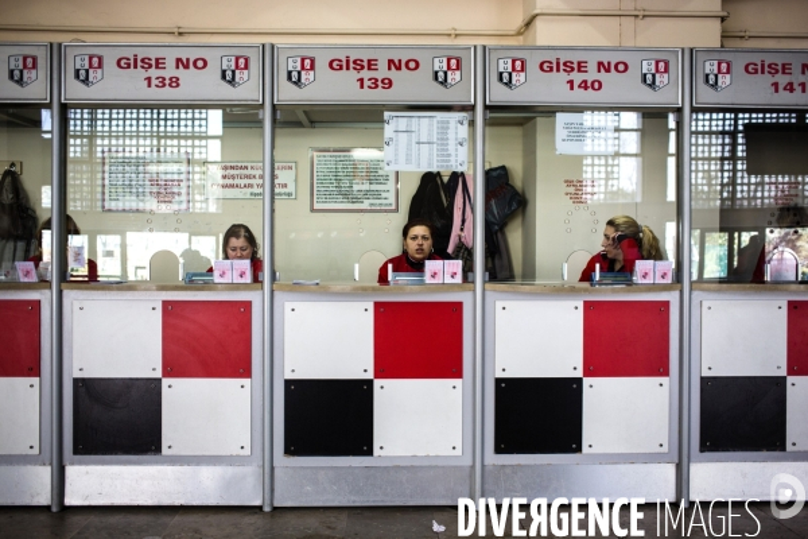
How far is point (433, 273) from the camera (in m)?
3.609
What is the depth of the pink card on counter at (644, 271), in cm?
366.6
